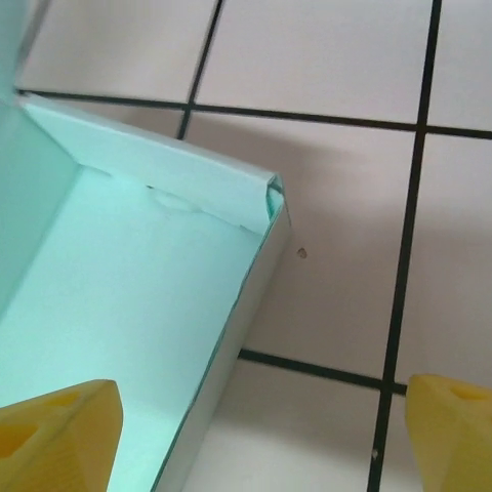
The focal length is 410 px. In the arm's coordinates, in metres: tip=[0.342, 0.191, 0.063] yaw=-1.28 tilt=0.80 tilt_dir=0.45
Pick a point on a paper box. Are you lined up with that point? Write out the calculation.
Paper box: at (121, 309)
Where the gripper would land, going straight down: (285, 395)
Error right in the image: about -0.065 m
Error up in the image: about 0.033 m
Image right, in the arm's axes = (cos(yaw), sin(yaw)) = (cos(-1.28), sin(-1.28)) = (0.287, -0.958)
Image up, in the arm's axes = (-sin(yaw), cos(yaw)) = (0.958, 0.287)
Move = error right * image right + error up * image up = -0.065 * (0.287, -0.958) + 0.033 * (0.958, 0.287) = (0.013, 0.072) m
Target = tip + move = (0.342, 0.191) + (0.013, 0.072) = (0.355, 0.263) m
Distance to move = sqrt(0.013^2 + 0.072^2) = 0.073 m
Lined up (within 0.02 m)? 0.073 >= 0.02, so no
